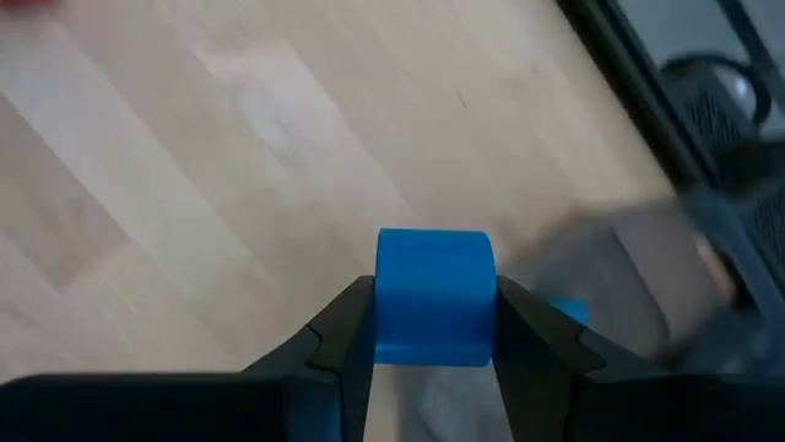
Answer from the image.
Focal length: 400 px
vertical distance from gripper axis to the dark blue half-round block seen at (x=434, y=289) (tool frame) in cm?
Around 0.8 cm up, I think.
